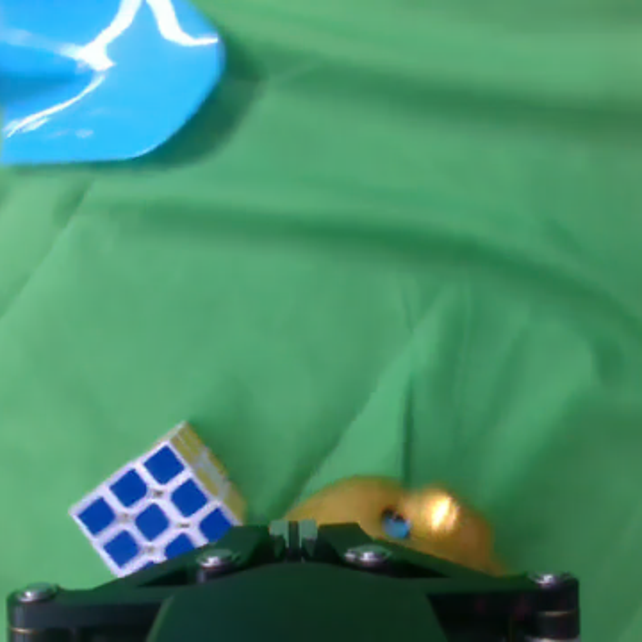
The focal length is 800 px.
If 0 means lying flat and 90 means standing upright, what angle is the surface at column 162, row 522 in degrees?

7

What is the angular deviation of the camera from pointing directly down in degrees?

2

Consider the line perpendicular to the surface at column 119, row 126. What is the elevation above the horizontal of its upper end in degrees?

84

